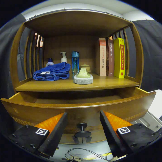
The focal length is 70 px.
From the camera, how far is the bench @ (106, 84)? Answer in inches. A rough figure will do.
10 inches
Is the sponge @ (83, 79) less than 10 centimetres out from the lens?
nope
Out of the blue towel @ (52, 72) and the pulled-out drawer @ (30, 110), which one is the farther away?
the blue towel
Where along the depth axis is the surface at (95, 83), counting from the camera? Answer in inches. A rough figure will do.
11 inches
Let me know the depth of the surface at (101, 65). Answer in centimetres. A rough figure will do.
42 centimetres
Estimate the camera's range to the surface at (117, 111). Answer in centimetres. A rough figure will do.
15 centimetres
